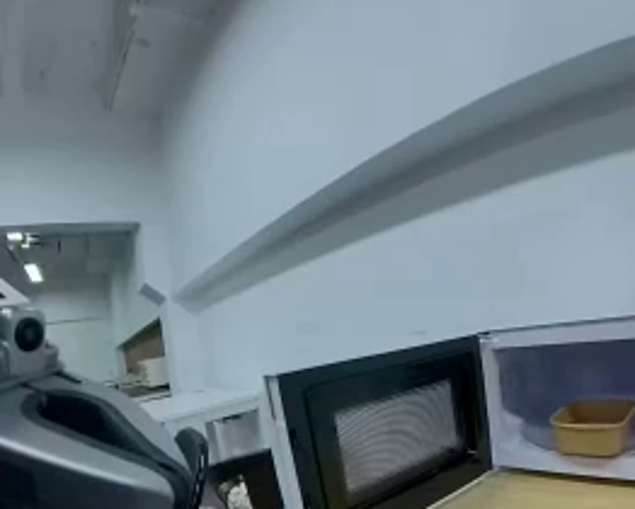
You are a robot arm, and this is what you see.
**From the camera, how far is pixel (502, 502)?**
About 397 millimeters

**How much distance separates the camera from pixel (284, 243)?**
About 1754 millimeters

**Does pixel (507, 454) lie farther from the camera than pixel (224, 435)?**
No

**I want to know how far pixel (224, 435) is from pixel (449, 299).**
About 1460 millimeters

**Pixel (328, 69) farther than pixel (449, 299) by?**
About 293 millimeters

